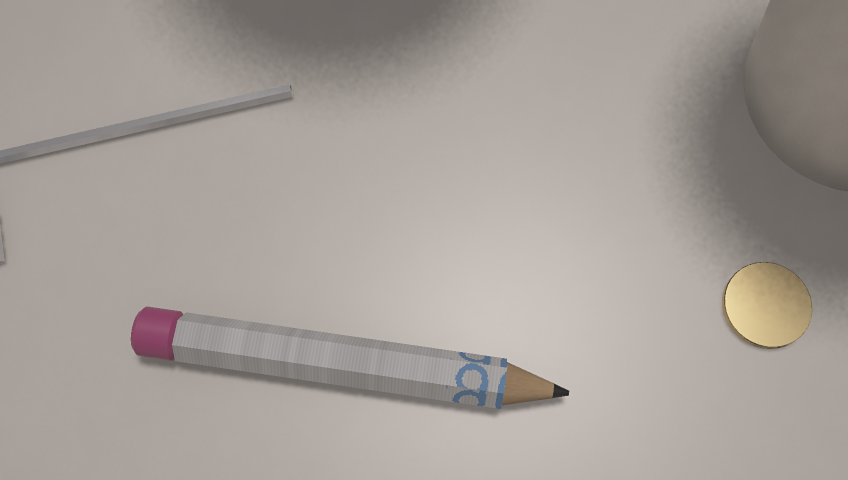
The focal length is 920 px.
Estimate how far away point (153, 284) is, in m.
0.203
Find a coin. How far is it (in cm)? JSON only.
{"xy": [767, 305], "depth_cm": 19.9}
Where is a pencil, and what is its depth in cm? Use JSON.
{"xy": [336, 359], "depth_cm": 18.8}
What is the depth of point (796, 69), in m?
0.180
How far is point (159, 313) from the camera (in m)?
0.192
